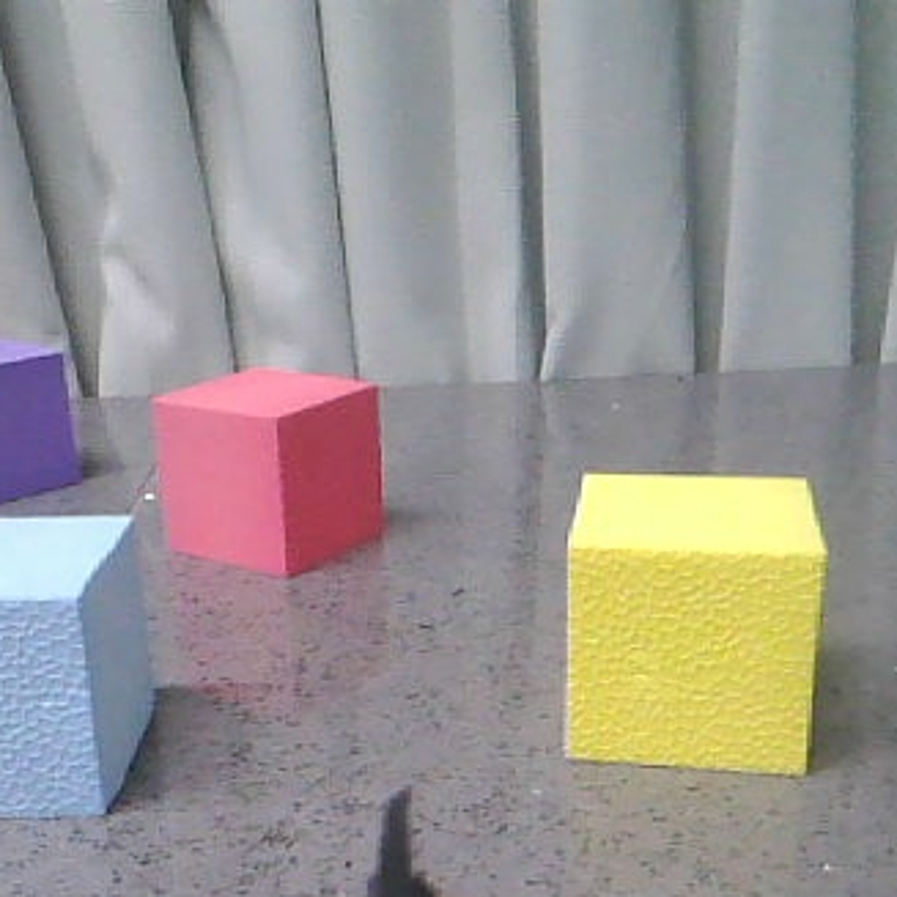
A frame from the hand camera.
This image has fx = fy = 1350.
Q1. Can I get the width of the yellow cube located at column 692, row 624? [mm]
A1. 59 mm

